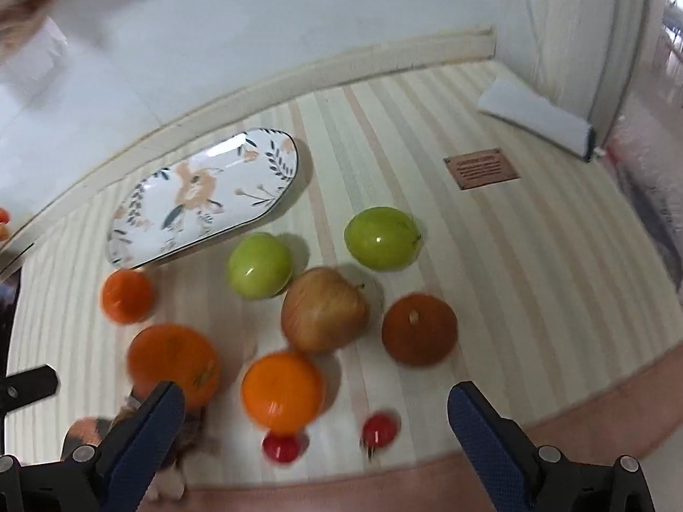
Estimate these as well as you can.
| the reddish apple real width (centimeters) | 6.5 |
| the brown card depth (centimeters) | 29.7 |
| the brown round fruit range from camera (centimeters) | 20.4 |
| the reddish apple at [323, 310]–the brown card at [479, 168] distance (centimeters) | 22.9 |
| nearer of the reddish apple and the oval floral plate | reddish apple |
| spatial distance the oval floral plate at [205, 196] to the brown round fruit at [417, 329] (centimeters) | 29.9 |
